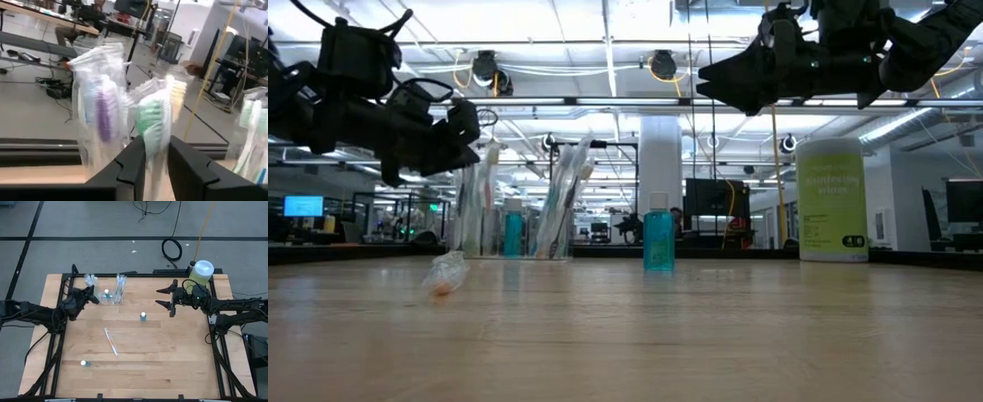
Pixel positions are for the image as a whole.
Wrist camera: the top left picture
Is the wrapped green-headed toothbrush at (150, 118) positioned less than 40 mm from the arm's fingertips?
Yes.

